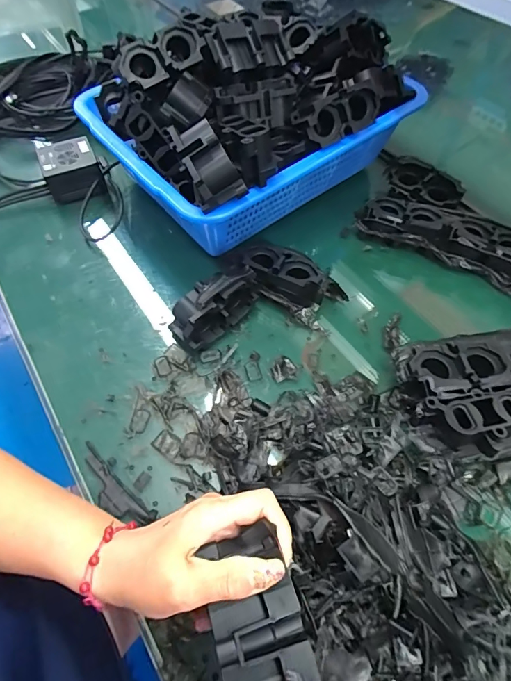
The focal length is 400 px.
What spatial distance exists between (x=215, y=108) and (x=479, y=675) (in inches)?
22.26

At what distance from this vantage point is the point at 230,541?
0.256 m

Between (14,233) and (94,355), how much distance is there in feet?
0.842

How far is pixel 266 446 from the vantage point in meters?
0.392

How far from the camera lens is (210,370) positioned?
0.440m

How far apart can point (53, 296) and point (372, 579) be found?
1.461 ft

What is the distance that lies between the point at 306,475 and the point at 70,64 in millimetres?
822

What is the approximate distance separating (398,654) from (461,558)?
0.287ft

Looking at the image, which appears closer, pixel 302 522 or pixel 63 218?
pixel 302 522

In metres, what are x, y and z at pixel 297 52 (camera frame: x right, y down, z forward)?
(0.055, -0.373, 0.495)

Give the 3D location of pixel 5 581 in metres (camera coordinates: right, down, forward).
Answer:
(-0.186, 0.178, 0.306)

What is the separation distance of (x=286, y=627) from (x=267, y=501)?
0.211 feet

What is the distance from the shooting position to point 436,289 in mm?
578

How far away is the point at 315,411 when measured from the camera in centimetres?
41.9

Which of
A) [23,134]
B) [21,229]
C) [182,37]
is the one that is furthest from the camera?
[23,134]

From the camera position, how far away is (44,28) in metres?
1.244

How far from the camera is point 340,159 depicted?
0.511 m

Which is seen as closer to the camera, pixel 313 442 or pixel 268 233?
pixel 313 442

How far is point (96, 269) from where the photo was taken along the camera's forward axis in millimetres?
514

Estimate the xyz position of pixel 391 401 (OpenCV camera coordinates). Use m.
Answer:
(0.141, 0.061, 0.429)

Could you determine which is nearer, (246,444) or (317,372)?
(246,444)

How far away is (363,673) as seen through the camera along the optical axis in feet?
1.019

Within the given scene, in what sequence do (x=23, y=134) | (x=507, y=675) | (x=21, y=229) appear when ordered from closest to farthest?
(x=507, y=675) < (x=21, y=229) < (x=23, y=134)
